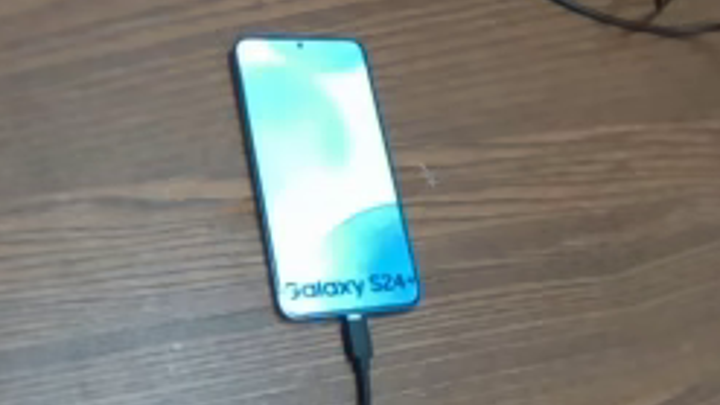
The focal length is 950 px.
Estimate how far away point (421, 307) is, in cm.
48.8
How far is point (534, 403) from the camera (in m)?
0.49
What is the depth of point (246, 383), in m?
0.44
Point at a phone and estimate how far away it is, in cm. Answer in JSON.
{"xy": [339, 254], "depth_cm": 47.6}
